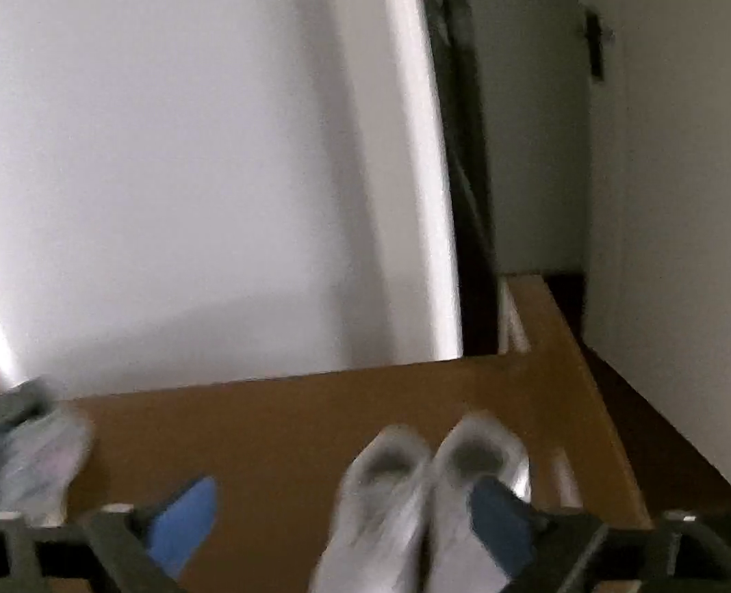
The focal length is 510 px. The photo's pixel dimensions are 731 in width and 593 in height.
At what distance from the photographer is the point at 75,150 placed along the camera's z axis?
1.711ft

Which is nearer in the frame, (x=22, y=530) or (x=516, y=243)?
(x=22, y=530)

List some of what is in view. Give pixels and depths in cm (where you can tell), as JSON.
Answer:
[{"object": "door", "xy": [729, 208], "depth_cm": 92.6}, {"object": "white wall", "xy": [148, 139], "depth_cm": 52.0}, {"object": "grey sneakers", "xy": [4, 454], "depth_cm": 40.1}, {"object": "white sneakers", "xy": [408, 516]}]

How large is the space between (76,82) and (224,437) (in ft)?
1.452

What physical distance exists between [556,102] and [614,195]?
1.240 ft

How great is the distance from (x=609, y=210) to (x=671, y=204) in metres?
0.280

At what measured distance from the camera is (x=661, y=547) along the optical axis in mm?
68

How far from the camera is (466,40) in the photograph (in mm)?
1496

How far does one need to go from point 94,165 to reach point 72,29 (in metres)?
0.169

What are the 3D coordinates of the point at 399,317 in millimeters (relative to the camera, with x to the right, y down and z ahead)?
(40, 24, 610)

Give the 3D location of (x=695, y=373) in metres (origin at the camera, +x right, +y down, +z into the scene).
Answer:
(0.883, 0.178, 1.168)

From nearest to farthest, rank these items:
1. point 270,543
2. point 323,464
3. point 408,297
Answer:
point 270,543 → point 323,464 → point 408,297

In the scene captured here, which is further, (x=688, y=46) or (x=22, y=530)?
(x=688, y=46)

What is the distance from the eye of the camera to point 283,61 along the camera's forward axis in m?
0.481

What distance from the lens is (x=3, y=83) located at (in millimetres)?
474

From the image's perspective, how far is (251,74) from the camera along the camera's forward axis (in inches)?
19.19

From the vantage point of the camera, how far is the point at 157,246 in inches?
22.82

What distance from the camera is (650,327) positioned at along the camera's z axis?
1320mm
